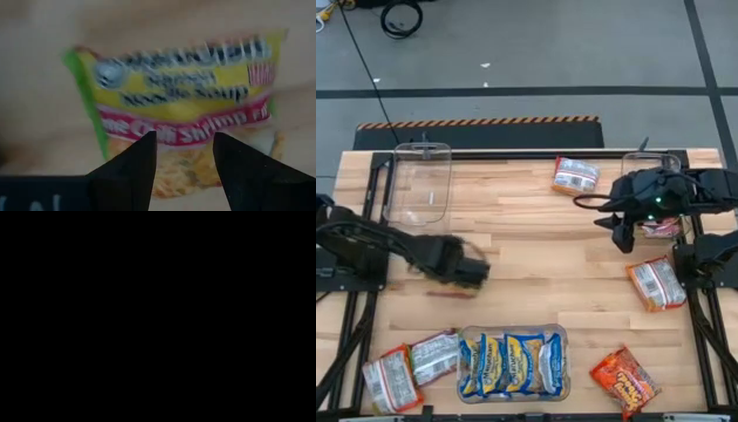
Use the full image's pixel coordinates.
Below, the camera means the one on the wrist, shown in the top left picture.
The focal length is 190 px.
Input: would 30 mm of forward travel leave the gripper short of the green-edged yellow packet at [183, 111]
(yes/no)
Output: no
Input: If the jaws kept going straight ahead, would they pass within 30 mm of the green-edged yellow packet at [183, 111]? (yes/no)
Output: yes
